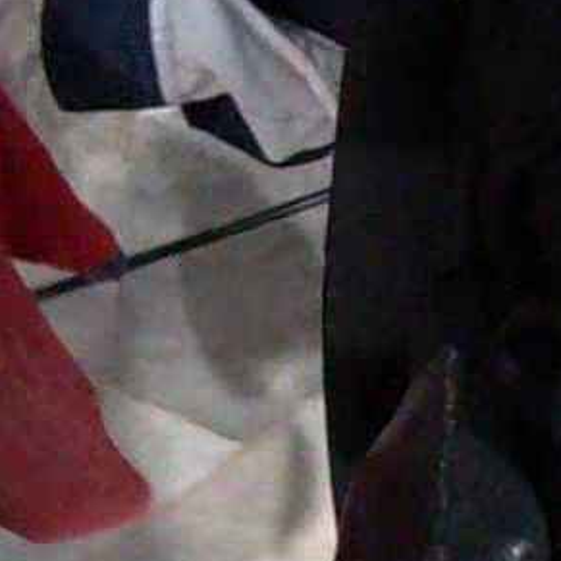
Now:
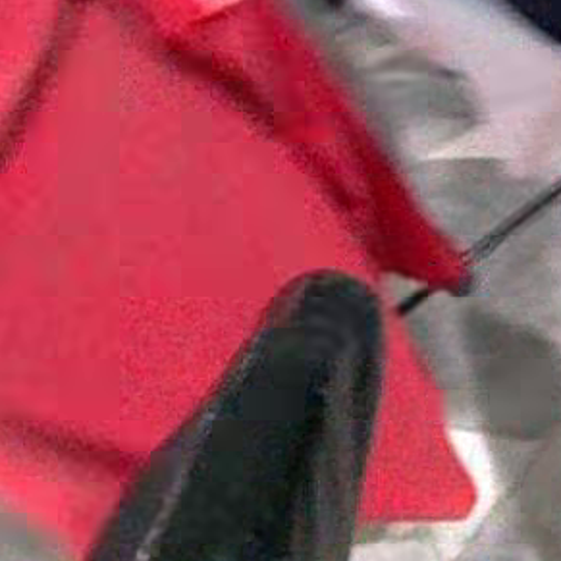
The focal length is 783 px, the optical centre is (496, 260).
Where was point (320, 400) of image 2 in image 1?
on the gripper
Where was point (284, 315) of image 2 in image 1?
on the gripper
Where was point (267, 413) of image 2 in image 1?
on the gripper
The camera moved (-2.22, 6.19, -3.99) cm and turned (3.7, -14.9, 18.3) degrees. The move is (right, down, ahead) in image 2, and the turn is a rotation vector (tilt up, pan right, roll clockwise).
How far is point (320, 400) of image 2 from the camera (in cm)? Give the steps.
In image 1: it moves with the camera, so can't triangulate
Depth by eye ≈ 6.7 cm
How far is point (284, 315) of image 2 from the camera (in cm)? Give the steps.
In image 1: it moves with the camera, so can't triangulate
Depth by eye ≈ 8.1 cm
